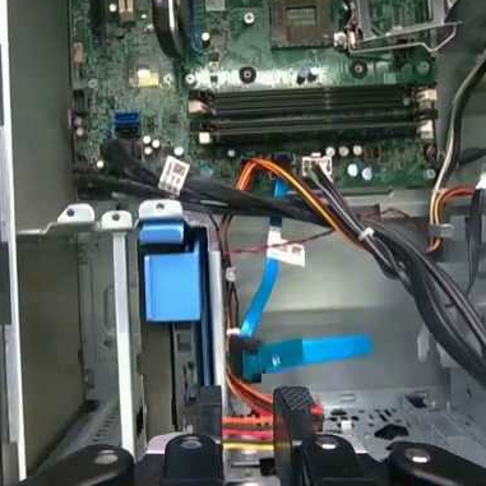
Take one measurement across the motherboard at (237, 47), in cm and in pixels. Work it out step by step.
Real span ~ 24.1 cm
Edge pixels: (72, 47), (436, 47)
Span in the image = 436 - 72 = 364 px
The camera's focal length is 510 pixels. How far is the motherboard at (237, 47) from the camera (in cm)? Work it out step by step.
Distance from the camera = focal length * real span / span in the image = 510 * 24.1 / 364 = 33.8 cm
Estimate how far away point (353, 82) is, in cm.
34.0
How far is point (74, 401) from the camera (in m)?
0.32
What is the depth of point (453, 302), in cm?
25.4
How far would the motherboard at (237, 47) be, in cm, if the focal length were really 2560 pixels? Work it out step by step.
Distance from the camera = focal length * real span / span in the image = 2560 * 24.1 / 364 = 169.5 cm
